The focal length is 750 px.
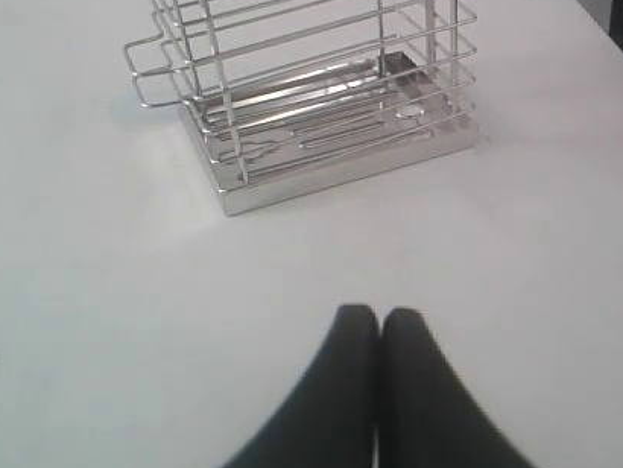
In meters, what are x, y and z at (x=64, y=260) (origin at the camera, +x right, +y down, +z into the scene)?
(-0.121, 0.012, 0.386)

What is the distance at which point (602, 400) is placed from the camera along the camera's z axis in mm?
291

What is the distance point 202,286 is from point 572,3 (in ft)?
1.233

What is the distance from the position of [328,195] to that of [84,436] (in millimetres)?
168

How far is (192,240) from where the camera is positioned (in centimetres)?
38.8

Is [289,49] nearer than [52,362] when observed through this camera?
No

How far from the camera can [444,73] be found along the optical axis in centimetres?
47.7

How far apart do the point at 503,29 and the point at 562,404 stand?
0.328 metres

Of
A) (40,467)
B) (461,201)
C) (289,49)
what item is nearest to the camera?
(40,467)

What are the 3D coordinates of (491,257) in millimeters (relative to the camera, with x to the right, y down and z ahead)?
(86, 12, 357)

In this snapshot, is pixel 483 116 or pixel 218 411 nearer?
pixel 218 411

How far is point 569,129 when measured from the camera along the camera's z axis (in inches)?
16.94

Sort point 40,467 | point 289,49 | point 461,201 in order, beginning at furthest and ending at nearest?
point 289,49
point 461,201
point 40,467

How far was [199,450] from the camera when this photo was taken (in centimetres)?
29.6

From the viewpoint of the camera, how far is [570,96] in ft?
1.504

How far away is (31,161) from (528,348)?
11.97 inches

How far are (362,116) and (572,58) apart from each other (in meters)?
0.162

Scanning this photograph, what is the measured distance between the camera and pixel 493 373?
30.7 centimetres

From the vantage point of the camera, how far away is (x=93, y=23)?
593 mm

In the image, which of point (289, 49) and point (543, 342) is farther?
point (289, 49)

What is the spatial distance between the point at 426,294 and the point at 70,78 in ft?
1.038

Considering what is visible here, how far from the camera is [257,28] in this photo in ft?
1.849

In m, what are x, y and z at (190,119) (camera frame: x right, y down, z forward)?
(-0.074, -0.071, 0.463)
